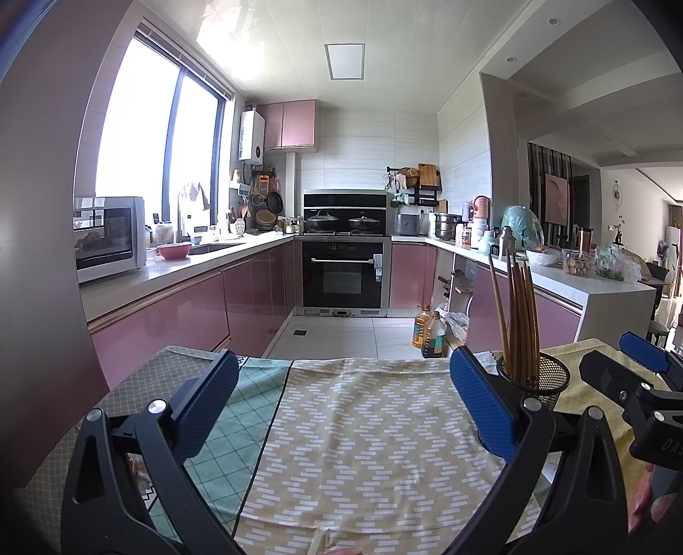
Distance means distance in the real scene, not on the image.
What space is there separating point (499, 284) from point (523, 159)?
2.868m

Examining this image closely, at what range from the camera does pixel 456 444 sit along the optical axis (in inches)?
9.20

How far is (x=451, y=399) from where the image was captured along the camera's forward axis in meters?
0.313

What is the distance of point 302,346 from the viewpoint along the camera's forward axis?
1.972m

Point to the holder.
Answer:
(544, 378)

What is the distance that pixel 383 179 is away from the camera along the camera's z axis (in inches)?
111.27

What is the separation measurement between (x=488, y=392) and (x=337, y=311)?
99.84 inches

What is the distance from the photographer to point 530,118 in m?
2.088

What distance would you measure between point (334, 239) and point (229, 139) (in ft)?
4.610

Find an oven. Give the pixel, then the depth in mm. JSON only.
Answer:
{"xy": [345, 273], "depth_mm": 2502}

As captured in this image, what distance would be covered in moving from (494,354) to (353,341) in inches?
68.40

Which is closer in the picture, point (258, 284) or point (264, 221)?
point (258, 284)

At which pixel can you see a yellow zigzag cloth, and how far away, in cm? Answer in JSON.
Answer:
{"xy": [363, 443], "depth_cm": 24.8}

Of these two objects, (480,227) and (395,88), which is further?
(395,88)

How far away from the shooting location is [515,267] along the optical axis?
0.933 feet

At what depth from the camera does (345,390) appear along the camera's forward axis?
13.47 inches

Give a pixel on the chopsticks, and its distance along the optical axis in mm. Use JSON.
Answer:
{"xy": [518, 316], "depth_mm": 258}

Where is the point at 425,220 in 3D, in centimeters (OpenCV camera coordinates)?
(89.9, -61.2, 274.5)

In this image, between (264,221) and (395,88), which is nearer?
(395,88)

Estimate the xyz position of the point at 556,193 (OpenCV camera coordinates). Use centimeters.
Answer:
(303.3, -117.8, 268.6)

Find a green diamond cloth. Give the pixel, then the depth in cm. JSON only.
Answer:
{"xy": [226, 439], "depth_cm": 23.5}

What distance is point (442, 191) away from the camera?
273.9 centimetres
